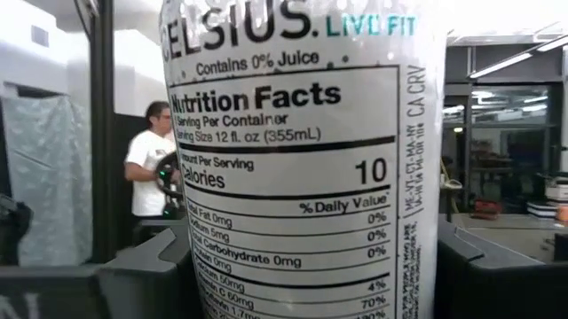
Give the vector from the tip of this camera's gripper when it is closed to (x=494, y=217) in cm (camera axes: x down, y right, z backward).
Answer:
(94.2, 335.3, -438.4)

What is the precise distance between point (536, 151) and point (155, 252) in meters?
6.337

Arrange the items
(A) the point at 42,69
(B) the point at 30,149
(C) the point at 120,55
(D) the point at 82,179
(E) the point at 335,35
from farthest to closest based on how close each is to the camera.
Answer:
(C) the point at 120,55 → (A) the point at 42,69 → (D) the point at 82,179 → (B) the point at 30,149 → (E) the point at 335,35

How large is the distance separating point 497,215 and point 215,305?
5798 mm

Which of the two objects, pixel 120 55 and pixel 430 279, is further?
pixel 120 55

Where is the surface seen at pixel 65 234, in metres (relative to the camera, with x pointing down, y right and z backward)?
(0.643, -1.790, -2.356)

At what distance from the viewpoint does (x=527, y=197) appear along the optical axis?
186.80 inches

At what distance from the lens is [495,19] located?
12.615 feet

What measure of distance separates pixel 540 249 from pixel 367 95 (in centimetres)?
459.1

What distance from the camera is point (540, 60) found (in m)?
4.774

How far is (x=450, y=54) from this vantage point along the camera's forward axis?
5.006 m

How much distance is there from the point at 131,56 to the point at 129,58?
0.043 meters

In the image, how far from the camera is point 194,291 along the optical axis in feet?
0.231

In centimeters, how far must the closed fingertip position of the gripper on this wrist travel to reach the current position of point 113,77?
64.2

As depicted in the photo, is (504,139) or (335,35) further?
(504,139)

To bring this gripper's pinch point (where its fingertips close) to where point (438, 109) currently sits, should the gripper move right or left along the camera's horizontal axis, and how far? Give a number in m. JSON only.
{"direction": "right", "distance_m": 0.021}

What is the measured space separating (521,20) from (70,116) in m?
5.551

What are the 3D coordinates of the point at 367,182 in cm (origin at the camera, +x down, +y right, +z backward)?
(0.5, 1.6, -5.2)

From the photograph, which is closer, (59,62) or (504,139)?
(59,62)

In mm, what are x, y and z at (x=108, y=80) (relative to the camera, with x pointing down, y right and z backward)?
(-158, -357, -590)

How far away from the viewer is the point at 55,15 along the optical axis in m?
3.145

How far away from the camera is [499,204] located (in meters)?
4.823

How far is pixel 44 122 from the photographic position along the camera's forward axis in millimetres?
2267

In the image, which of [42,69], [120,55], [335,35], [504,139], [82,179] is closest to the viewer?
[335,35]

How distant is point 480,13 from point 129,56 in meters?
4.507

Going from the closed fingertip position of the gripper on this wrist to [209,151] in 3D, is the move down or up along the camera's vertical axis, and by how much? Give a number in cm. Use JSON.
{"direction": "up", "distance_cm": 1.9}

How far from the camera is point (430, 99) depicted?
0.055 m
